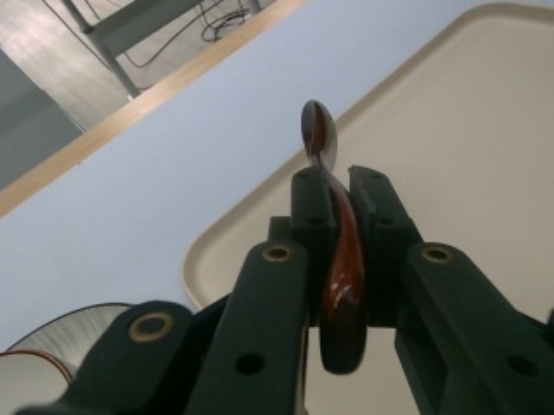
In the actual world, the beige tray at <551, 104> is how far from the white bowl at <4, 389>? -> Close to 37.6 cm.
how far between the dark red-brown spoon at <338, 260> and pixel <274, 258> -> Straight line: 1.6 cm.
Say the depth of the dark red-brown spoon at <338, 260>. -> Roughly 8.4 cm from the viewpoint.
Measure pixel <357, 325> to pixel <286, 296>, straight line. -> About 2.3 cm, straight-line.
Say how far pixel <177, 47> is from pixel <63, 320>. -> The distance is about 228.8 cm.
